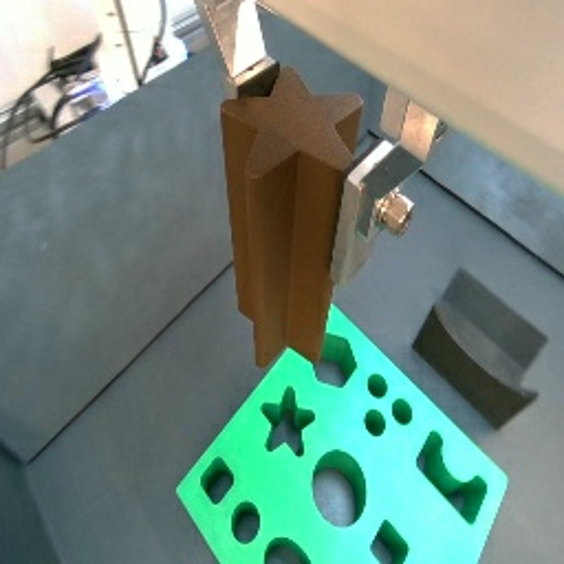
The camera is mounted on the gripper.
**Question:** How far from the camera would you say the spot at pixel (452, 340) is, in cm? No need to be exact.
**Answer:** That's 39 cm.

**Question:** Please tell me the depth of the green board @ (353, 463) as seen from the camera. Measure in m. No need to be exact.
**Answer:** Depth: 0.34 m.

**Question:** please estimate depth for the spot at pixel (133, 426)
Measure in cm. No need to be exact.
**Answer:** Its depth is about 40 cm.

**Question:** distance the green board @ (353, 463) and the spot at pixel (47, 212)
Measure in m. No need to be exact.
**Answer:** About 0.37 m.

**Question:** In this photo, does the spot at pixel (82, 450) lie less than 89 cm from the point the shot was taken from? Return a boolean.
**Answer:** true

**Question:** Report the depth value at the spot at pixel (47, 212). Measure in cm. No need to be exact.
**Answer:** It's about 35 cm away.

